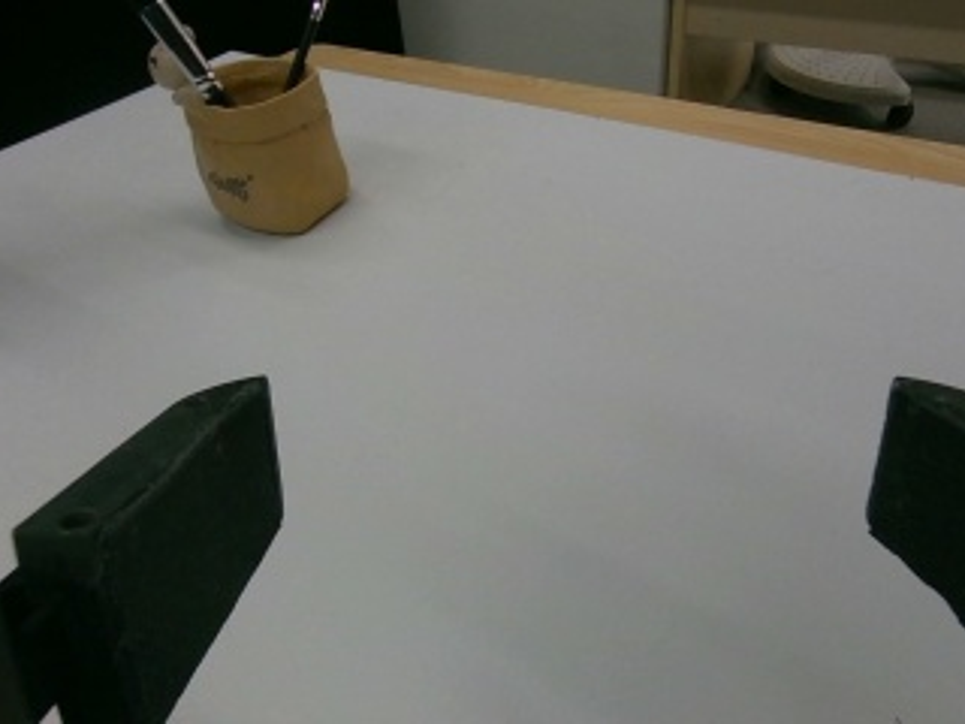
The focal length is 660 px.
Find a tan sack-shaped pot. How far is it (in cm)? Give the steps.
Pixel: (269, 158)
Opposite edges: (239, 61), (292, 234)
Size in pixels = sqrt((292 - 239)^2 + (234 - 61)^2) = 181 px
Actual size ≈ 10.4 cm
Distance = focal length * actual size / size in pixels = 660 * 10.4 / 181 = 37.9 cm
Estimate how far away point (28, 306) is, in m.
0.351
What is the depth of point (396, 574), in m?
0.218
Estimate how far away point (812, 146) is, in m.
0.443
